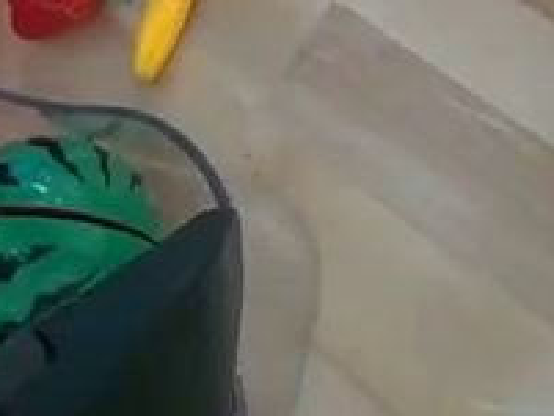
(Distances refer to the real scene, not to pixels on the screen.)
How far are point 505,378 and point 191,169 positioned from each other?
11.6cm

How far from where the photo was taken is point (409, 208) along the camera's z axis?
272mm

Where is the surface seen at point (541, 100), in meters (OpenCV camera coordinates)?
(0.079, -0.032, 0.261)

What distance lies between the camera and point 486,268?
0.264 m

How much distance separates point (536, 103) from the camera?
261 millimetres

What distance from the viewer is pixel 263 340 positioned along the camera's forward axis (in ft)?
0.929

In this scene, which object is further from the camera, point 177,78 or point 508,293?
point 177,78

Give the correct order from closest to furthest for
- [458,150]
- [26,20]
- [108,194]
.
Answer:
1. [108,194]
2. [458,150]
3. [26,20]

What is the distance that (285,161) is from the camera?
0.931 ft

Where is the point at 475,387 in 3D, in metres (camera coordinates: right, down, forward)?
(0.058, 0.052, 0.264)

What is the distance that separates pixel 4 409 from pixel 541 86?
8.83 inches

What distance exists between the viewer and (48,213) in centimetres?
24.0

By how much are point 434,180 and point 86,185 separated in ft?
0.329

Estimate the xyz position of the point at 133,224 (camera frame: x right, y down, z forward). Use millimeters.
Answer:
(-38, 4, 250)

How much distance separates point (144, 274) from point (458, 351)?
0.192 meters

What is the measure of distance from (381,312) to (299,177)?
48 mm

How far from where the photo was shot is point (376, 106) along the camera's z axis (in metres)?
0.276

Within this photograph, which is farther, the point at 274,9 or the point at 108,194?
the point at 274,9

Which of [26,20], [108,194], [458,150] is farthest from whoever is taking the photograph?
[26,20]

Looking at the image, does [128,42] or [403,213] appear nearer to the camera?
[403,213]

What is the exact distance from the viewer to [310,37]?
28.3 centimetres

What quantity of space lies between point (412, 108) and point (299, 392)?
92 mm

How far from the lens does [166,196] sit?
0.295 m
